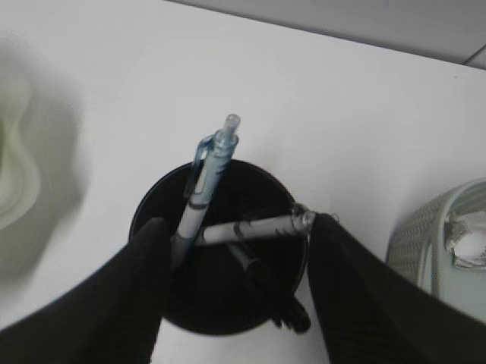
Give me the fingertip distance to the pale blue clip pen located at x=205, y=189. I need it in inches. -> 2.3 in
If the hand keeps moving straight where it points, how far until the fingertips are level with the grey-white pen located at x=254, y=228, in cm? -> 5.2 cm
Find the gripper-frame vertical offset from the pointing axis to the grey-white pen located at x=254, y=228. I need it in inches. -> 1.1 in down
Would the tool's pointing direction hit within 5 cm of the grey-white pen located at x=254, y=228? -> yes
